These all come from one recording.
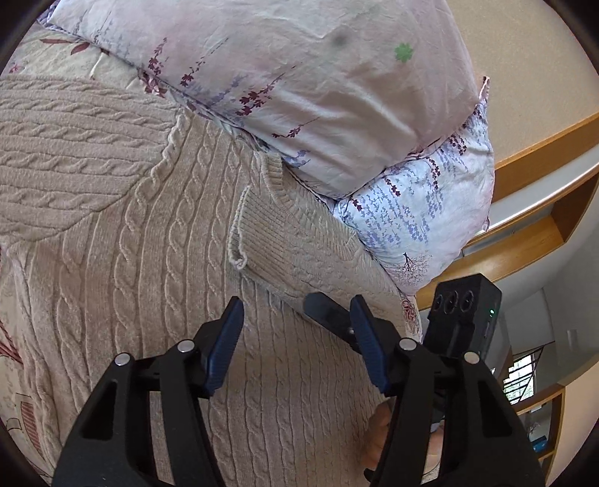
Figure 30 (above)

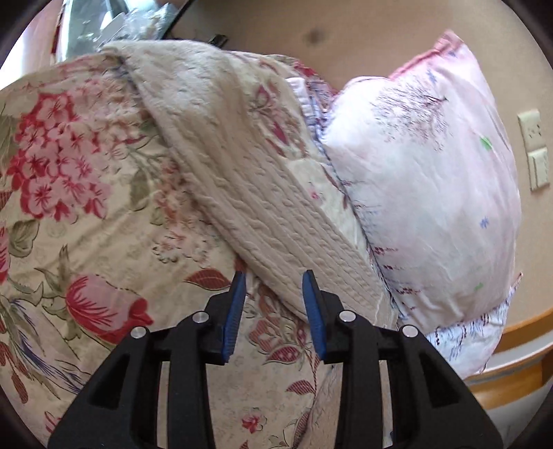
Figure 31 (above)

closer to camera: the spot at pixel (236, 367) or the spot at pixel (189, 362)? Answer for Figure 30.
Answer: spot at pixel (189, 362)
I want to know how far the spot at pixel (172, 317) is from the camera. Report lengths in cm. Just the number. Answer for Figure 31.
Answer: 9.7
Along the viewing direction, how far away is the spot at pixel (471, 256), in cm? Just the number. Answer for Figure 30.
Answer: 146.7
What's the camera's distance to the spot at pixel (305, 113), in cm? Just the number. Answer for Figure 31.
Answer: 27.4
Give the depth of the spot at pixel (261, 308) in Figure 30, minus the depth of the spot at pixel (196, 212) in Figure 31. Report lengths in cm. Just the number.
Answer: 3.3
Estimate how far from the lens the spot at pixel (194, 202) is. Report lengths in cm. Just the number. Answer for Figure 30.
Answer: 14.3
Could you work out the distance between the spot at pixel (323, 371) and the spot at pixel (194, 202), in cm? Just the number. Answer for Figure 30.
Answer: 17.7
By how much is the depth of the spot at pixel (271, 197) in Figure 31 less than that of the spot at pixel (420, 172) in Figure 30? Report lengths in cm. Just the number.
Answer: 15.4
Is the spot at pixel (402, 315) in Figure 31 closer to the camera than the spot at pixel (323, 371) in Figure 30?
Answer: No.
